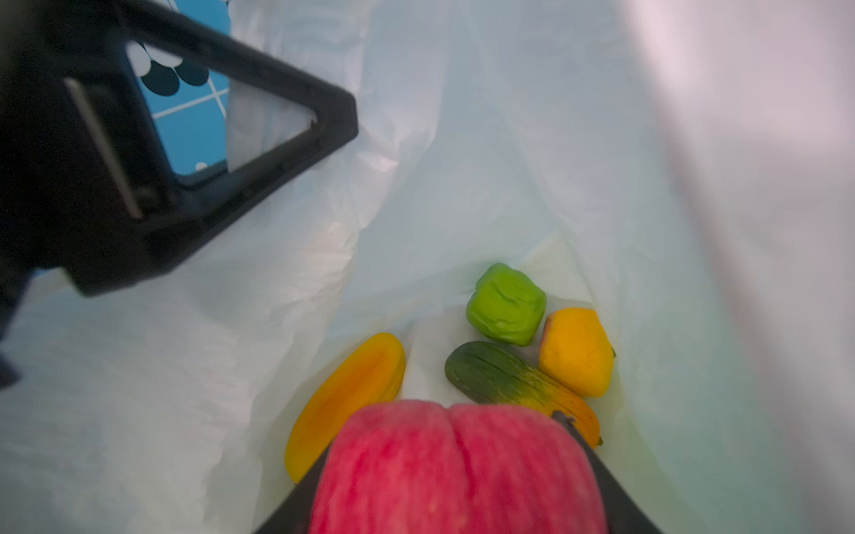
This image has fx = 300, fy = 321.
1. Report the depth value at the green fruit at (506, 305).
272 mm
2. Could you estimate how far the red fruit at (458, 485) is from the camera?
59 mm
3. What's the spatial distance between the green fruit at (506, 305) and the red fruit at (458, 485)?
218 mm
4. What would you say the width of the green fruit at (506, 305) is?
65 mm
